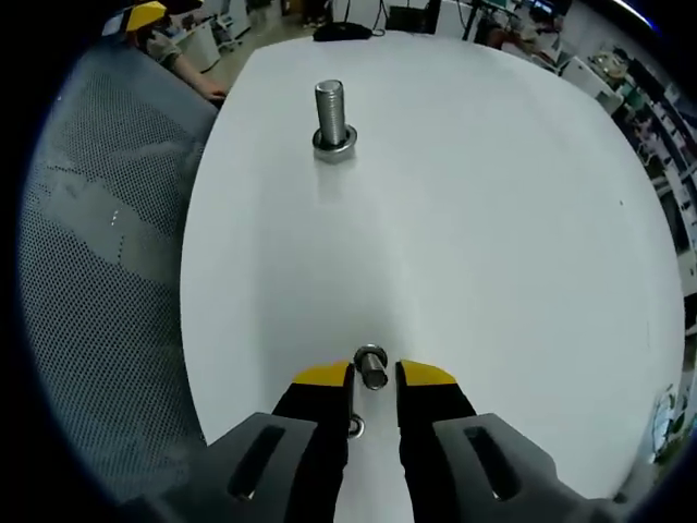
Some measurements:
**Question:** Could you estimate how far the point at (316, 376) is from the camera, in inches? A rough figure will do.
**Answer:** 4 inches.

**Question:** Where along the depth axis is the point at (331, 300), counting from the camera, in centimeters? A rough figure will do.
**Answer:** 15 centimeters.

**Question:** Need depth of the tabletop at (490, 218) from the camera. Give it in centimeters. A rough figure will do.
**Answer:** 17 centimeters.

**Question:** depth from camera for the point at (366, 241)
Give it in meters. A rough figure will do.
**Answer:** 0.16 meters.

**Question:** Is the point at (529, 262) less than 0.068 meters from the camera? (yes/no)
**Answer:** No.

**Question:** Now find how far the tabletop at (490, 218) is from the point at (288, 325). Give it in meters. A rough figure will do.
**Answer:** 0.18 meters.

